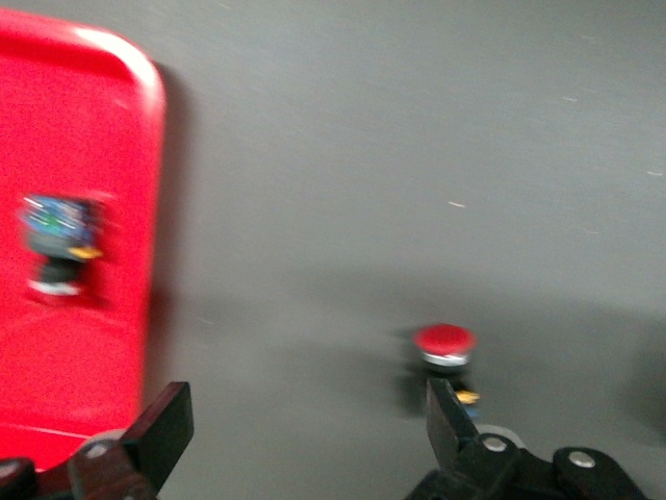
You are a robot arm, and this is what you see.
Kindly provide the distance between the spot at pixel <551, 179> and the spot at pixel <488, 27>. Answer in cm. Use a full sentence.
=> In the real scene, the spot at pixel <551, 179> and the spot at pixel <488, 27> are separated by 11.3 cm, point to point.
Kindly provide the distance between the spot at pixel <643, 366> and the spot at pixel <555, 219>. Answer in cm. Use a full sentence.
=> In the real scene, the spot at pixel <643, 366> and the spot at pixel <555, 219> are separated by 14.4 cm, point to point.
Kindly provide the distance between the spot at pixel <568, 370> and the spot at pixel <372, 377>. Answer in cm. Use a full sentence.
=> In the real scene, the spot at pixel <568, 370> and the spot at pixel <372, 377> are separated by 15.8 cm, point to point.
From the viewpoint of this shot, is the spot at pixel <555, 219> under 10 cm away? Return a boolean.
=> false
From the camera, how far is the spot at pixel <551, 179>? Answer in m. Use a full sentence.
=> The range from the camera to the spot at pixel <551, 179> is 0.289 m.
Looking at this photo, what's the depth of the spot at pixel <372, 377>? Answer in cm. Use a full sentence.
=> The spot at pixel <372, 377> is at a depth of 32.3 cm.
